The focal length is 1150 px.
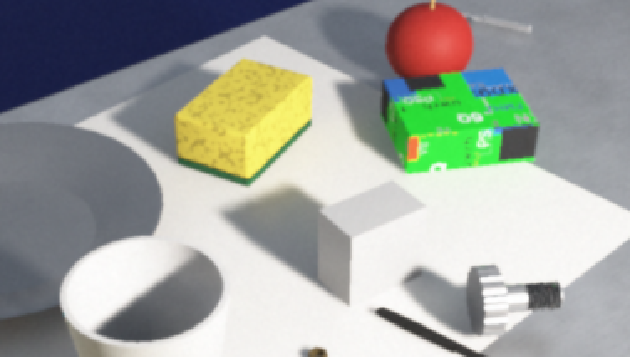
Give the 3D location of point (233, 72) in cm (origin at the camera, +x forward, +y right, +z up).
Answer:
(78.3, -5.5, 7.1)

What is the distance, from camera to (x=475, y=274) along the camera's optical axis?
0.622 meters

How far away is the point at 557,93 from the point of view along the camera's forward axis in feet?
2.752

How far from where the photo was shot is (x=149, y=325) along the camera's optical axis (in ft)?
1.893

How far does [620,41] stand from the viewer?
90.1 centimetres

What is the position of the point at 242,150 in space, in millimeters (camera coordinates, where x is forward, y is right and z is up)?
(726, -46, 18)

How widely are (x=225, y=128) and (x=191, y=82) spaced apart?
13.4 cm

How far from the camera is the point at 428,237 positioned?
2.300 feet

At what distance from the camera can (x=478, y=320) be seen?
622 millimetres

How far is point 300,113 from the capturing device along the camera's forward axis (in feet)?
2.555

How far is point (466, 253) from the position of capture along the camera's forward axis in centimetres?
68.8
